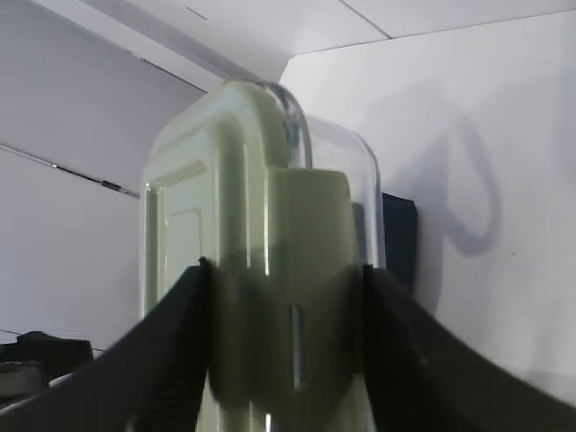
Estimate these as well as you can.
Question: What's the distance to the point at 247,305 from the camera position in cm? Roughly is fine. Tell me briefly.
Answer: Looks like 10 cm.

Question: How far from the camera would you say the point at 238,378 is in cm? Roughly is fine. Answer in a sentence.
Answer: The depth is 10 cm.

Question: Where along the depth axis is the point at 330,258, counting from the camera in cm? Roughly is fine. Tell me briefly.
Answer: Approximately 10 cm.

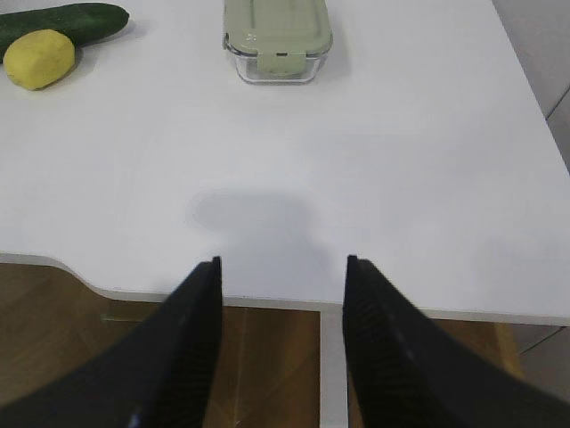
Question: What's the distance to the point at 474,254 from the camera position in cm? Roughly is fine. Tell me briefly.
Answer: Looks like 36 cm.

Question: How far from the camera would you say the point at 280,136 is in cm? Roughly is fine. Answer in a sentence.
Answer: The depth is 42 cm.

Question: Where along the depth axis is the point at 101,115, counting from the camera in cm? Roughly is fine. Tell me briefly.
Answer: Approximately 43 cm.

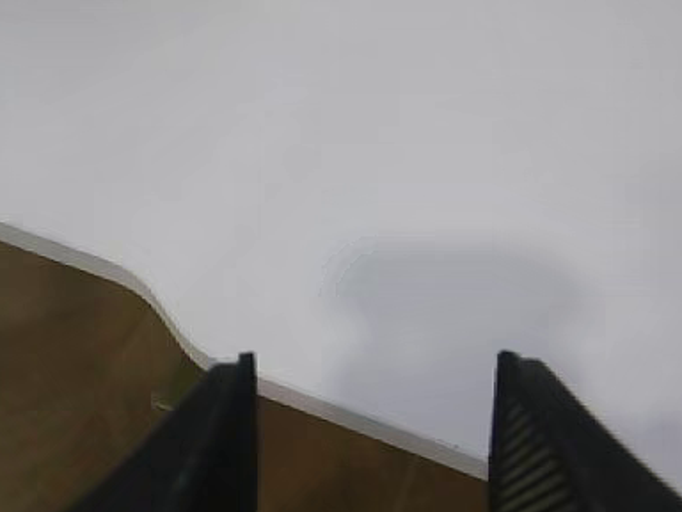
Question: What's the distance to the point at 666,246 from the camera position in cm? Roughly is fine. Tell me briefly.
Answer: Looks like 38 cm.

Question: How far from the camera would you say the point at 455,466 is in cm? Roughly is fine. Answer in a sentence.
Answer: The depth is 34 cm.

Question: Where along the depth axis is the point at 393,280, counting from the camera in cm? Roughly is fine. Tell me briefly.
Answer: Approximately 37 cm.

